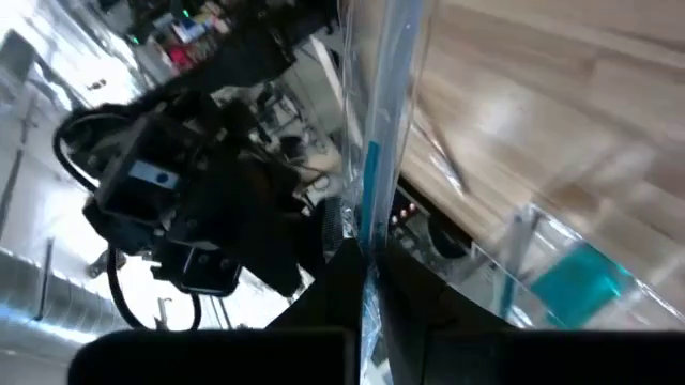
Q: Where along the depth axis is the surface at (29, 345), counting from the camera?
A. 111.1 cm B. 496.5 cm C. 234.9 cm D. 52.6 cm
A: C
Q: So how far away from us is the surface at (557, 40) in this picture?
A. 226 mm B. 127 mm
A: A
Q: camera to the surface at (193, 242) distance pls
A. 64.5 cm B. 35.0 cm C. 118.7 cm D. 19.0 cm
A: D
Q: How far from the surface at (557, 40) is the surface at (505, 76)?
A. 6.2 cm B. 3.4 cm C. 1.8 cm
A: A
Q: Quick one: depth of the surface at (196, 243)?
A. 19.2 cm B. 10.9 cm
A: A
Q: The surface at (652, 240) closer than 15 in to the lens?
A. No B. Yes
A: B
